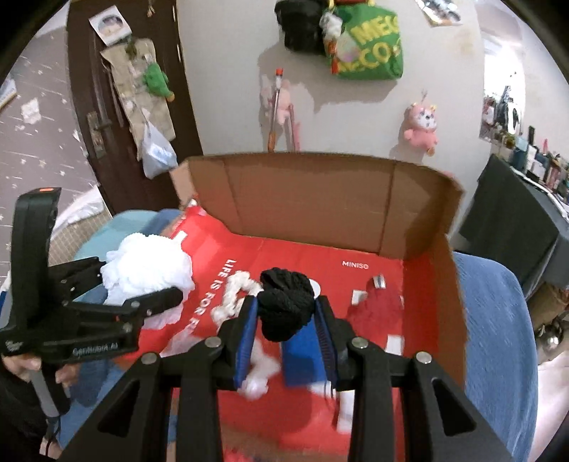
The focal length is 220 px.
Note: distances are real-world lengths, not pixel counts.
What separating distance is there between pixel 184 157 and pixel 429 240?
4.864ft

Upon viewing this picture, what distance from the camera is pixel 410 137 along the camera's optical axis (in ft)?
2.569

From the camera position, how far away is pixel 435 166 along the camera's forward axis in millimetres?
883

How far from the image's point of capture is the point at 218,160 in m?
0.267

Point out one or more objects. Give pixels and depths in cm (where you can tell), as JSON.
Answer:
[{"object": "black knitted ball", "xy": [286, 305], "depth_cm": 10.8}, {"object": "box floor", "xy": [355, 277], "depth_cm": 26.5}, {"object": "wall", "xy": [453, 106]}, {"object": "dark table", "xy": [515, 220]}, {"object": "white scrunchie", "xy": [233, 293], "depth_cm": 23.2}, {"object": "blue towel", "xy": [498, 337]}]

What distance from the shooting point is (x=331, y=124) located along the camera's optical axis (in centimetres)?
98.5

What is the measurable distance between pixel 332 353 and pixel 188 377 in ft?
0.165

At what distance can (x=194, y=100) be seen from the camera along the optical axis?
3.757 ft

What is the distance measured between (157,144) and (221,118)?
1.553 ft

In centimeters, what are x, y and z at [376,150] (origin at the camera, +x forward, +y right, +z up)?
(98.1, 47.3, 50.0)

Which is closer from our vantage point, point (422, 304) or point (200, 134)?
point (422, 304)

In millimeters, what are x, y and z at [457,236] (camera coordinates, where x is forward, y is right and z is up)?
(1055, 1087, 63)

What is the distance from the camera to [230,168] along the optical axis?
271 millimetres

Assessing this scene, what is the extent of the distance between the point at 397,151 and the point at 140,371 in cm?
120.2

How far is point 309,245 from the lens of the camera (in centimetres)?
31.3

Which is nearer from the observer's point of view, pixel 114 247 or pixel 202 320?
pixel 202 320

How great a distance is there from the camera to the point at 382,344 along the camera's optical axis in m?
0.195
